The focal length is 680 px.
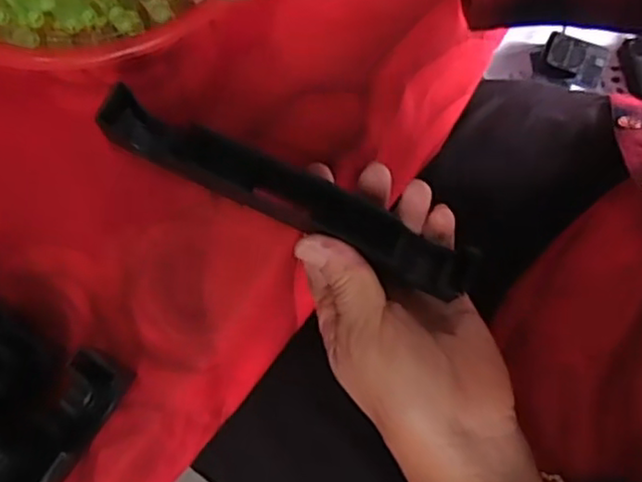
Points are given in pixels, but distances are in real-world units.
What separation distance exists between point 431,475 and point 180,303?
15.3 centimetres

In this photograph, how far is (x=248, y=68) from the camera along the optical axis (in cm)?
39.2

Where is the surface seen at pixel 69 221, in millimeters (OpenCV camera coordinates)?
(-139, -10, 372)

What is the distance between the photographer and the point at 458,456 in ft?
0.95

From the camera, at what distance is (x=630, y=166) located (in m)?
0.38

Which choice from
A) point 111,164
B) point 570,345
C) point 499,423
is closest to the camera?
point 499,423

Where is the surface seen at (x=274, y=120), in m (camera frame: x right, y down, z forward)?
(-0.027, -0.068, 0.383)

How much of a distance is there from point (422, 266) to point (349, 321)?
51mm

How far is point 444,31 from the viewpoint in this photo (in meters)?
0.40

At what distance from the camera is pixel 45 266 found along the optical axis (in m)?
0.36

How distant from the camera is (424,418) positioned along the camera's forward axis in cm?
29.3

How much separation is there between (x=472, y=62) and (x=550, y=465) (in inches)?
9.20

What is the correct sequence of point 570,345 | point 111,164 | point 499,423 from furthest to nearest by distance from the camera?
point 111,164 → point 570,345 → point 499,423

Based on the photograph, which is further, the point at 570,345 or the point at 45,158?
the point at 45,158

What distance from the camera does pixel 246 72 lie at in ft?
1.28

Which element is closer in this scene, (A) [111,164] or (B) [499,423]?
(B) [499,423]

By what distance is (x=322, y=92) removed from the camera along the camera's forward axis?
385 mm

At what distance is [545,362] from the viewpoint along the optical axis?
0.35 meters

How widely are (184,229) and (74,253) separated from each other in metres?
0.06

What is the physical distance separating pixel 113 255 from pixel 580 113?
302mm

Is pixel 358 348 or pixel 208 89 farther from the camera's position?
pixel 208 89

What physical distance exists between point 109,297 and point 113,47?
0.14 meters

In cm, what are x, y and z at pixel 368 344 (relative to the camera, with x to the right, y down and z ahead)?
(2.2, 4.7, 30.6)
